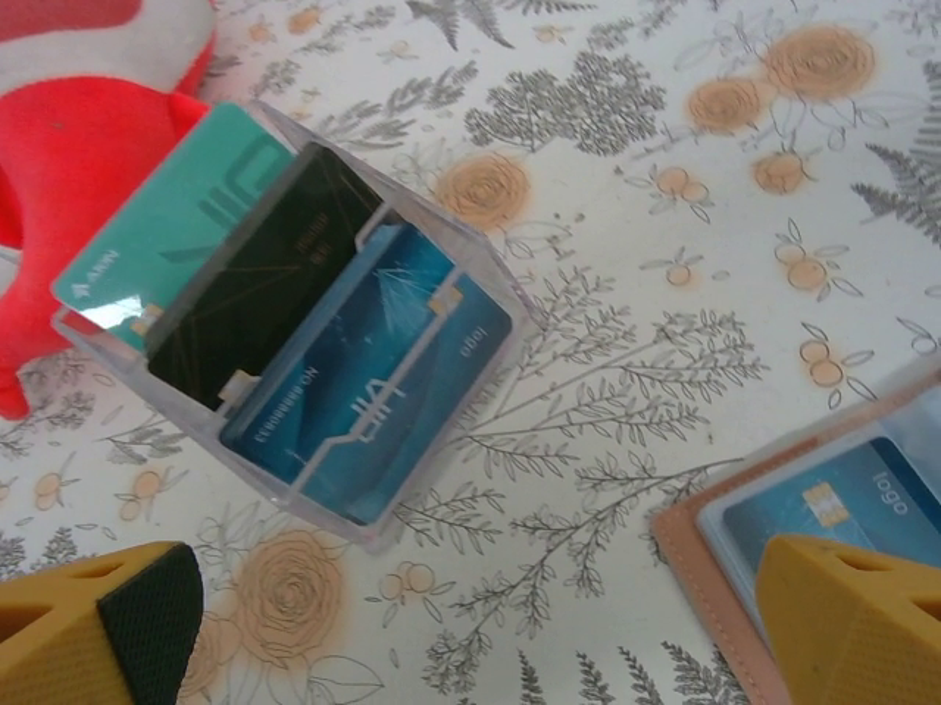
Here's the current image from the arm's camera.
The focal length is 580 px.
- gap between jaw tips and the blue card at pixel (840, 507)?
[A] 8.2 inches [B] 13.2 inches [C] 21.4 inches [D] 5.0 inches
- D
